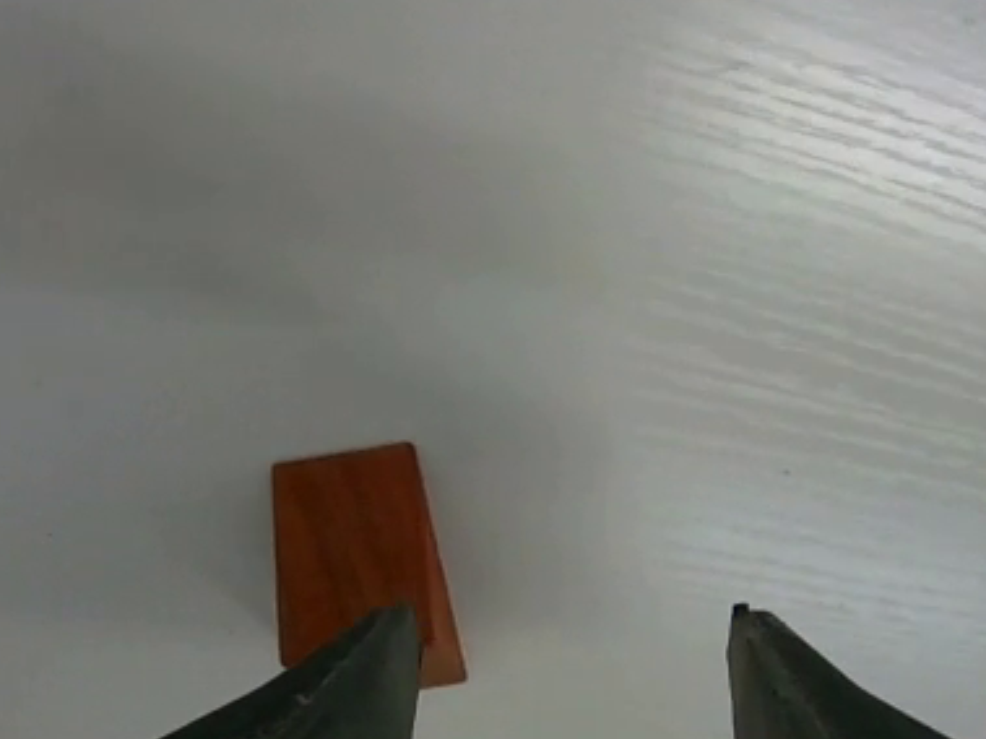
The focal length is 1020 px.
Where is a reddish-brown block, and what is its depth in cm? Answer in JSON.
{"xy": [357, 552], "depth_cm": 19.8}
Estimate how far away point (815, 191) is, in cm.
19.1
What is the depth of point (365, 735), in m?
0.12
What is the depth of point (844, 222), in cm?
19.4
